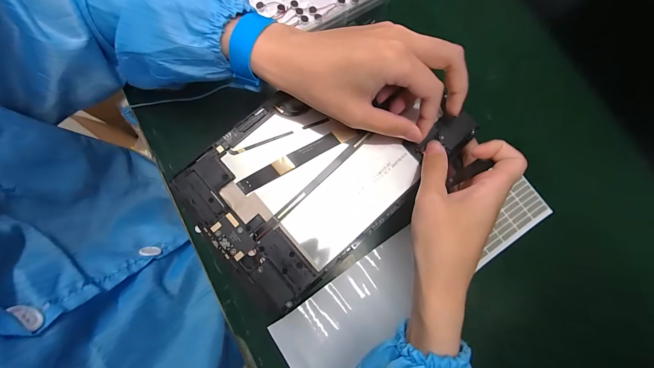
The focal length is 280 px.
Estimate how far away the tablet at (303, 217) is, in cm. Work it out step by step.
Endpoints: (245, 283), (468, 114)
Physical size ≈ 25.3 cm
Size in pixels = √((468 − 245)² + (283 − 114)²) = 280 px
Depth = focal length × physical size / size in pixels = 280 × 25.3 / 280 = 25.3 cm
